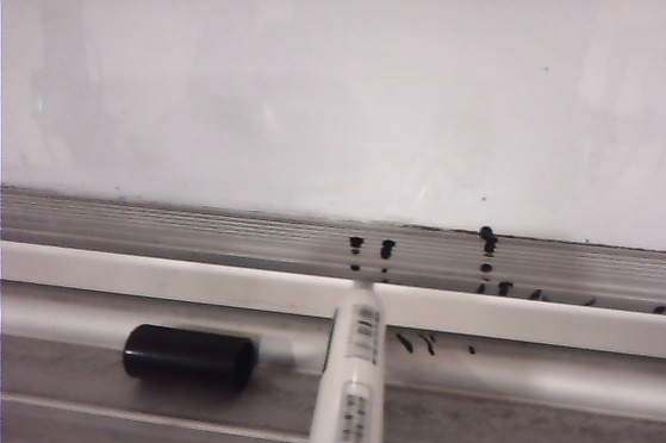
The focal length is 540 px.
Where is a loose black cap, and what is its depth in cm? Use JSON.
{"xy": [192, 355], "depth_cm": 14.6}
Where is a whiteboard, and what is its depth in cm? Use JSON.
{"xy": [381, 107], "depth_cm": 13.1}
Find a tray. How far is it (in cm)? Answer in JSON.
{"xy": [596, 394], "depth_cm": 14.5}
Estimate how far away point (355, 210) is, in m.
0.149
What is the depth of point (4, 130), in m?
0.153
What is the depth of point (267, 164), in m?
0.145
